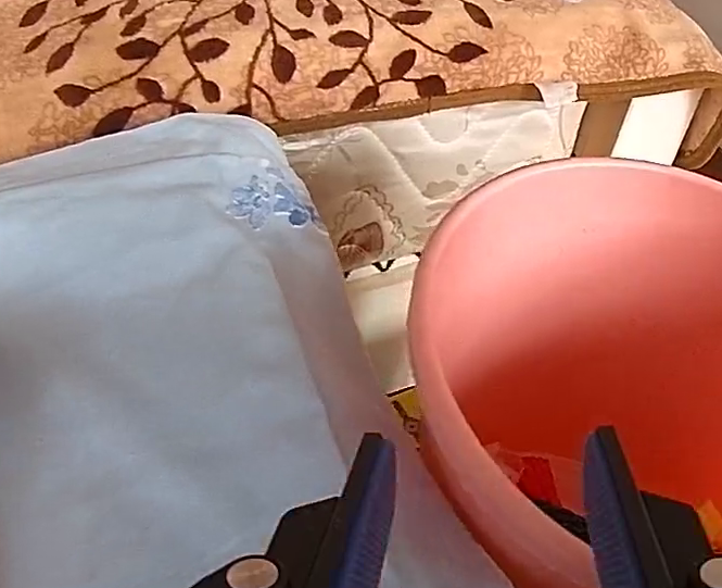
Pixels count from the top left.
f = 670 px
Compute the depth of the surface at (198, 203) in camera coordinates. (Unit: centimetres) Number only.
28.3
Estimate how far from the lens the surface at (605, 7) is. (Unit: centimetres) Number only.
47.9
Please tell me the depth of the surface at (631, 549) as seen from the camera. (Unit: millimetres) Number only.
81
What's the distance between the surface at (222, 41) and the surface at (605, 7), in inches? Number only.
12.1
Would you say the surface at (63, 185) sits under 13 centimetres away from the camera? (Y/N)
N.
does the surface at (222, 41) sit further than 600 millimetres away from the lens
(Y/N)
N.
